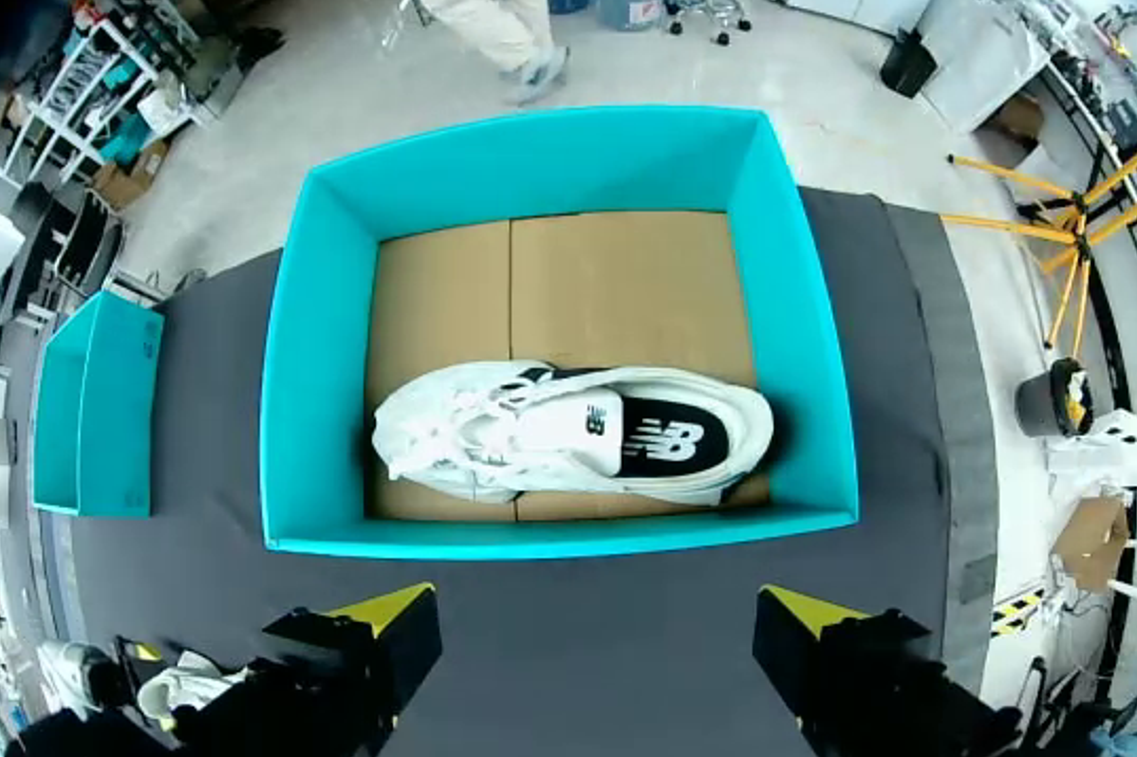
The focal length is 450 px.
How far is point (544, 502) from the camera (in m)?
0.357
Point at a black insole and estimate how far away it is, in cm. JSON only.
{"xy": [673, 438], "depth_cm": 31.3}
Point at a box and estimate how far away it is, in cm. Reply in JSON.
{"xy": [647, 159], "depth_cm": 31.2}
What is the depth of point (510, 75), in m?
1.334
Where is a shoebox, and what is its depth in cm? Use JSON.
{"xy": [569, 237], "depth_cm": 38.5}
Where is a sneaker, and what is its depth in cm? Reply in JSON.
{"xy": [474, 430], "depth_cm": 28.2}
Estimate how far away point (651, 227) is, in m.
0.384
